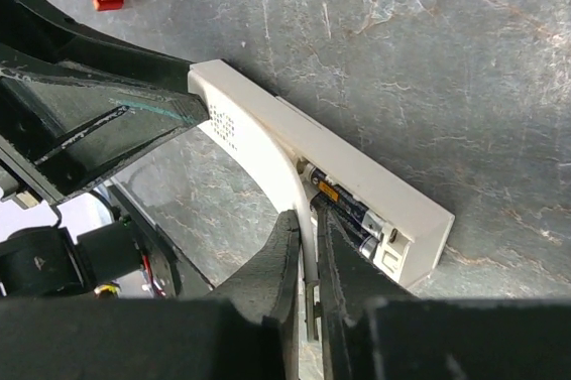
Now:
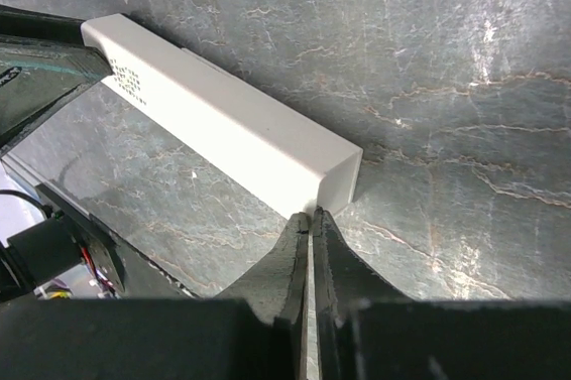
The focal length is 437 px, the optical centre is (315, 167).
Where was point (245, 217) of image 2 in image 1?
hidden
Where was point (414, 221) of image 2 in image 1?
hidden
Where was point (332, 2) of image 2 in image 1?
[489, 96]
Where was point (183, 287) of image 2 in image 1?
hidden
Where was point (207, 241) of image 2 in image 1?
hidden
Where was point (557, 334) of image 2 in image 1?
on the gripper
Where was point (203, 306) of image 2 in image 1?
on the gripper
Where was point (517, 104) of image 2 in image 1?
out of view
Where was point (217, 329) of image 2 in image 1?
on the gripper
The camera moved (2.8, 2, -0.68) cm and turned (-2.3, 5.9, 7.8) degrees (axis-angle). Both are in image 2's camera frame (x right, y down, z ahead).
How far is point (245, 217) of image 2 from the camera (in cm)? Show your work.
Match in image 1: hidden, so can't triangulate
Depth by eye ≈ 23.1 cm
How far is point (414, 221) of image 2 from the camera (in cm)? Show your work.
Match in image 1: hidden, so can't triangulate
Depth by eye ≈ 15.2 cm
